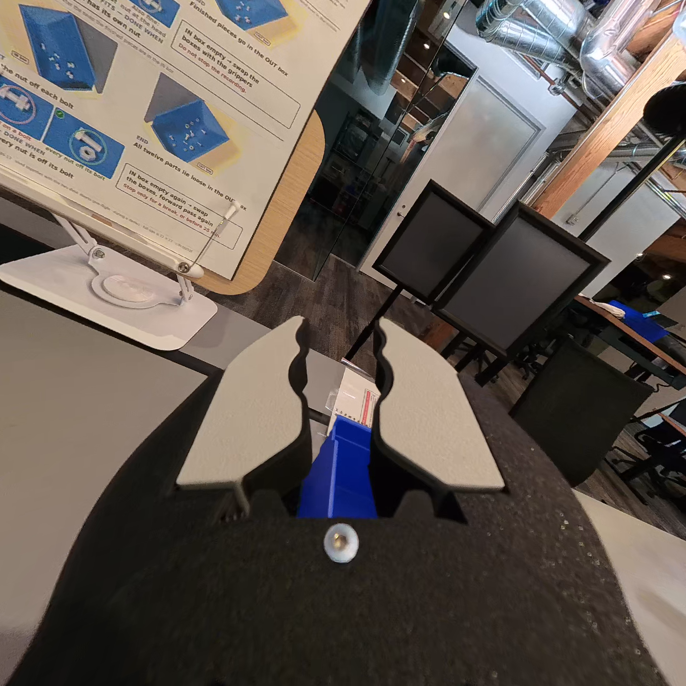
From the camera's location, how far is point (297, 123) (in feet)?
1.04

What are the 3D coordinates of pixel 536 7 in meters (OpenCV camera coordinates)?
(1.475, -2.559, 2.194)

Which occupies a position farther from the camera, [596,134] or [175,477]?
[596,134]

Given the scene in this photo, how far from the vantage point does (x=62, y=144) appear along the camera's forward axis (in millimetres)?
283

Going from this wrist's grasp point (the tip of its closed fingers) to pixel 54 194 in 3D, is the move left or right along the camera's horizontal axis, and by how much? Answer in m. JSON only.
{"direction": "left", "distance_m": 0.287}

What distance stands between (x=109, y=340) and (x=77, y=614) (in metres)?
0.41

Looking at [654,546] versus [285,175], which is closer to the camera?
[285,175]

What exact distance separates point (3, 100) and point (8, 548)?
1.262 ft

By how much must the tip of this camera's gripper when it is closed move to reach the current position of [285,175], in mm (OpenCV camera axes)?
(-65, -180, 183)

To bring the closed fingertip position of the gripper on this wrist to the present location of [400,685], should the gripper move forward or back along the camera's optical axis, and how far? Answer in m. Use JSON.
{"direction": "back", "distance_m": 0.107}

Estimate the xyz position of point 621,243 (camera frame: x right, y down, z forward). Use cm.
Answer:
(419.2, -149.0, 432.6)

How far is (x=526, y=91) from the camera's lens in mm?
3022

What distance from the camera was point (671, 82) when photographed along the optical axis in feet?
6.44

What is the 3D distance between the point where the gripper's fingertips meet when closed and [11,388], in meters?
0.34

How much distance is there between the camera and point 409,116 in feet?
10.48

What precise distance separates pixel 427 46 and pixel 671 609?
14.414 ft

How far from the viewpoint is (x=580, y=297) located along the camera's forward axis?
5.712ft

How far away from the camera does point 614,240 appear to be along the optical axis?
4298mm

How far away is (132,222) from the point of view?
12.08 inches

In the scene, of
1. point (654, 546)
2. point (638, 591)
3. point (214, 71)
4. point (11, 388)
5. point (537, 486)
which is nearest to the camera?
point (537, 486)

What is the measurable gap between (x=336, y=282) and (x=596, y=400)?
2612mm

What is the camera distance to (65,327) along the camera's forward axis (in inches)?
13.50

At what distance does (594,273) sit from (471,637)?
84.9 cm

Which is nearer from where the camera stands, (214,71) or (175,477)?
(175,477)

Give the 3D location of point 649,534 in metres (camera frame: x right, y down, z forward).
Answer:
(0.885, 0.554, 0.832)

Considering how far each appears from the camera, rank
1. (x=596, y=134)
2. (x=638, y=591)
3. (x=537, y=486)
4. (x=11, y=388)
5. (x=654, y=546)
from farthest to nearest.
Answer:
1. (x=596, y=134)
2. (x=654, y=546)
3. (x=638, y=591)
4. (x=11, y=388)
5. (x=537, y=486)

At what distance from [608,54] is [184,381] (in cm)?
341.0
